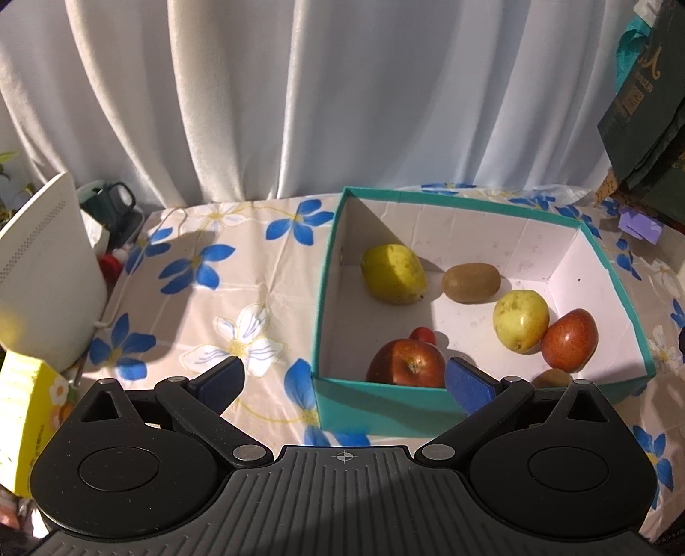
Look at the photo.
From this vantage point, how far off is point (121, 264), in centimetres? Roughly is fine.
I'd say 38 cm.

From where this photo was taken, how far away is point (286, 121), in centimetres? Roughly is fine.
It's about 38 cm away.

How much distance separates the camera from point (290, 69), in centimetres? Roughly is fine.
Around 32 cm.

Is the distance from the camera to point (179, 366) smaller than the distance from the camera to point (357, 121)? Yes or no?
yes

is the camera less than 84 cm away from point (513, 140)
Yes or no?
yes

